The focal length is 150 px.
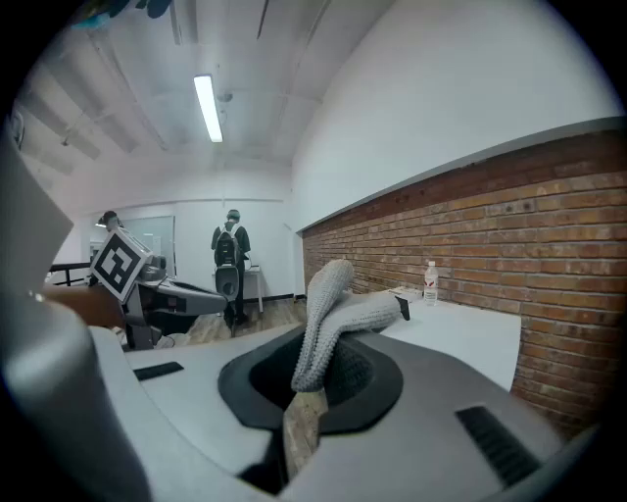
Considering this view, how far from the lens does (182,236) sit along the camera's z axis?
2417 millimetres

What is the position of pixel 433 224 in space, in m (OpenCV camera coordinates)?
(0.671, -0.146, 0.699)

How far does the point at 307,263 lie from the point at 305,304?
0.808 m

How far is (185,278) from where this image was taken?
241.9cm

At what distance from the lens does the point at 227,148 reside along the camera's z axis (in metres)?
2.520

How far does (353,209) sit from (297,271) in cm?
206.1

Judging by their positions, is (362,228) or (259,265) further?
(259,265)

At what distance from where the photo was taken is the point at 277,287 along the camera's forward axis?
3073mm

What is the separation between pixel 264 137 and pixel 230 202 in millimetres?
1468

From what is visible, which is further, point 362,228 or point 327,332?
point 362,228

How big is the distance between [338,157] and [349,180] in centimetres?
34.6

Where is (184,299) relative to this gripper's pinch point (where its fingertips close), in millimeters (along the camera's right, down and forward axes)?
(-168, 14, 49)

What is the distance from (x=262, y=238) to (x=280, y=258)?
570mm

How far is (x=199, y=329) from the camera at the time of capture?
66.84 inches

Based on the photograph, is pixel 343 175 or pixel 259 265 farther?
pixel 259 265

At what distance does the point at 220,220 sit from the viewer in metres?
2.697

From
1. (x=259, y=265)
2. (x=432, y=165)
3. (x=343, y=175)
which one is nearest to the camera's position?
(x=432, y=165)

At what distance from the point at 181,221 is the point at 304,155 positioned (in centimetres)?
276.0

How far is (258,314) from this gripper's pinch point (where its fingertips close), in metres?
2.671

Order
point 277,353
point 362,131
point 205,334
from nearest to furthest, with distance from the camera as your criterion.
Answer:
point 277,353, point 362,131, point 205,334

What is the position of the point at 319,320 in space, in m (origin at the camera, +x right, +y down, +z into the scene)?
(0.003, 0.046, 0.092)

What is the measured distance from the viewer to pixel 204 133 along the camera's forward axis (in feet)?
6.564

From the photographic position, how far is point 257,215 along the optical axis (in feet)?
9.727

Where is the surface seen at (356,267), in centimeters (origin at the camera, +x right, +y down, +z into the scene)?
(40.8, 17.1, 141.8)

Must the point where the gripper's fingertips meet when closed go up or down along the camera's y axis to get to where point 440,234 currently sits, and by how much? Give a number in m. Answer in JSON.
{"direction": "up", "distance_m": 0.135}

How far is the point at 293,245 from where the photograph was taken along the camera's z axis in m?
3.123

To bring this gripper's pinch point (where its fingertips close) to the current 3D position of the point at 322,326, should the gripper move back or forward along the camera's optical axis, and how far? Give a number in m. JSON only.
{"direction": "back", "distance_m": 0.018}
